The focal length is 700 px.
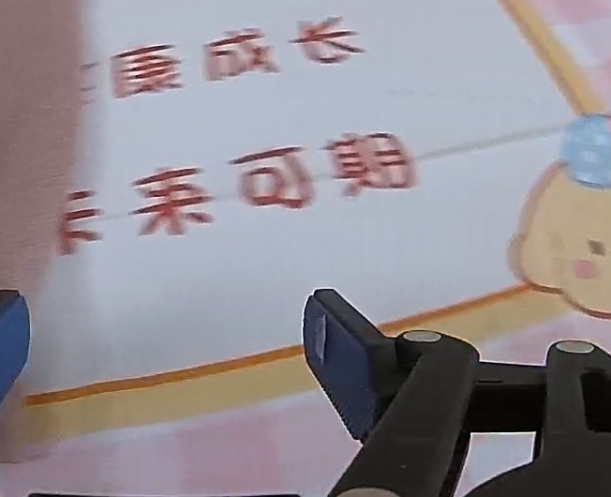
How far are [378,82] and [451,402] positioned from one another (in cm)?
20.2

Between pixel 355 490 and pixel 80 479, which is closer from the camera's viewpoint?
pixel 355 490

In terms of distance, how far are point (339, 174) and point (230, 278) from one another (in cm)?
5.5

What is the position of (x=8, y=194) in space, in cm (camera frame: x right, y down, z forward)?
(-9.8, -1.6, 21.7)

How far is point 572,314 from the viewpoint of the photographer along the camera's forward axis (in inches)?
8.80

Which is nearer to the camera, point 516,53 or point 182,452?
point 182,452

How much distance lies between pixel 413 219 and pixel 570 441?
0.549ft

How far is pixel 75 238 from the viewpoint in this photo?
220mm

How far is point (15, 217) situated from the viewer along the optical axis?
213 mm

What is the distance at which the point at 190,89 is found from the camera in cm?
25.7

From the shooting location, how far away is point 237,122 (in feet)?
0.823

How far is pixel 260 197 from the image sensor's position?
23.5 cm

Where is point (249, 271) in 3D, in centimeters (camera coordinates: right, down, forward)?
(-1.7, 0.7, 22.1)

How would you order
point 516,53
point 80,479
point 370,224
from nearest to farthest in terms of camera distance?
point 80,479 < point 370,224 < point 516,53

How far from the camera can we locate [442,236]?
23.4cm

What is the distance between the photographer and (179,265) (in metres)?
0.219

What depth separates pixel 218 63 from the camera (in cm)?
26.5

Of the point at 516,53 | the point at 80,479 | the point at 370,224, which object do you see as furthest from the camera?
the point at 516,53

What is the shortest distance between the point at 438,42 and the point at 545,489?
24.6cm

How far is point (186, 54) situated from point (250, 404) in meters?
0.143

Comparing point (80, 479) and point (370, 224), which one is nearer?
point (80, 479)

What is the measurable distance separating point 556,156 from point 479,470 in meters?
0.126

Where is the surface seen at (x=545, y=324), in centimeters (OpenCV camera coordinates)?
(8.0, 2.7, 22.1)
